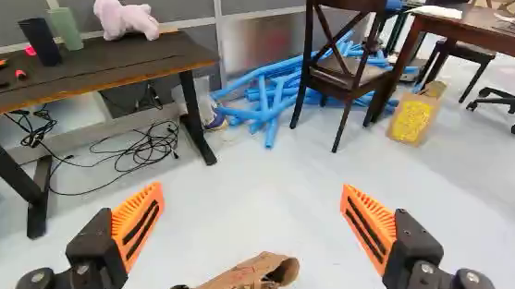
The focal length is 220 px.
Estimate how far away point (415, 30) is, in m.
1.179
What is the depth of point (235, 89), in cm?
180.6
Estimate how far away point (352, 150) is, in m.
1.456
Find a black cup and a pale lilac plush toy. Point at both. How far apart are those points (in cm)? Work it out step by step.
Black cup: at (35, 29), depth ≈ 79.2 cm
Pale lilac plush toy: at (119, 18), depth ≈ 105.3 cm
Difference in the image plane ≈ 24.2 cm
Depth difference = 105.3 - 79.2 = 26.1 cm
Straight-line distance = sqrt(difference in the image plane^2 + depth difference^2) = sqrt(24.2^2 + 26.1^2) = 35.6 cm
